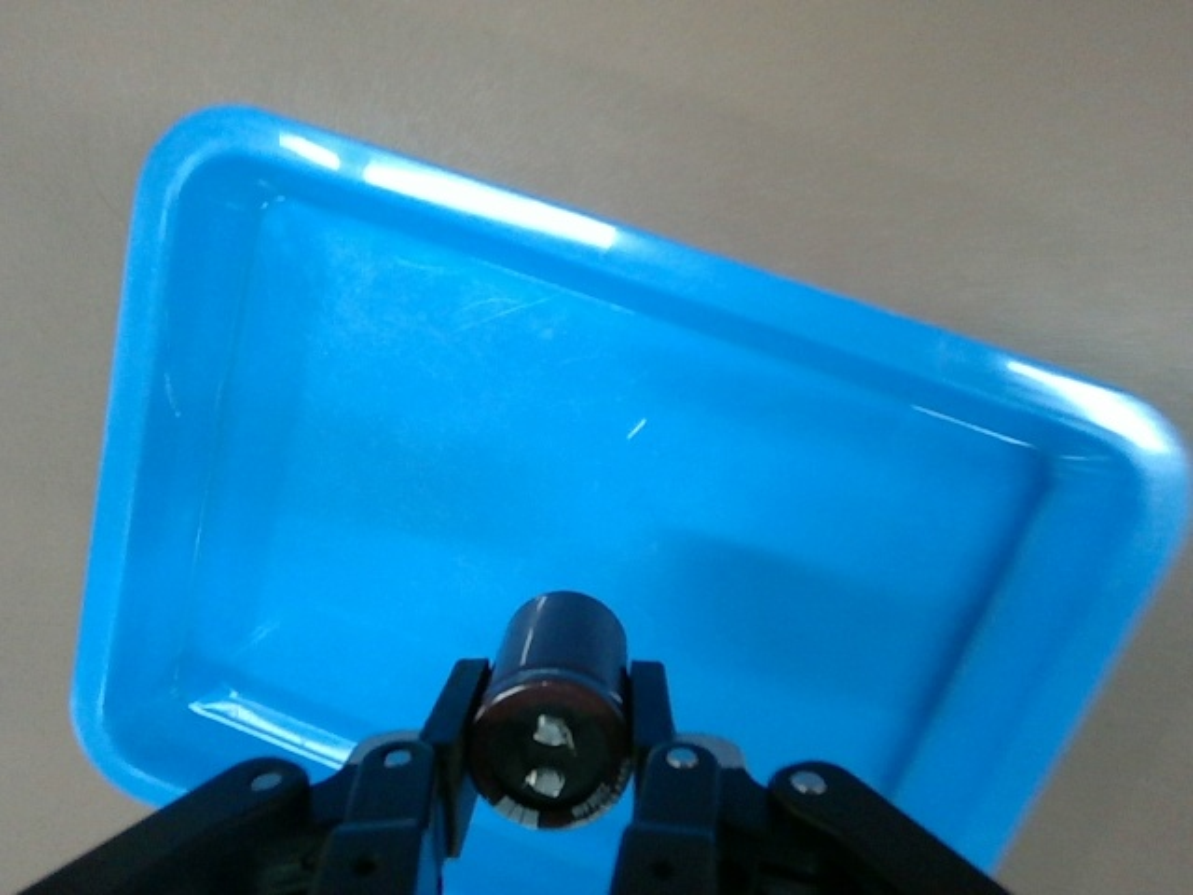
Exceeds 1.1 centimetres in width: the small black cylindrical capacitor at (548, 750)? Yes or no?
Yes.

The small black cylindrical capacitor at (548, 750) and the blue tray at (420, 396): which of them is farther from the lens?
The blue tray.

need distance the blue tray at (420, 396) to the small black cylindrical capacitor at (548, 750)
15.9 centimetres.

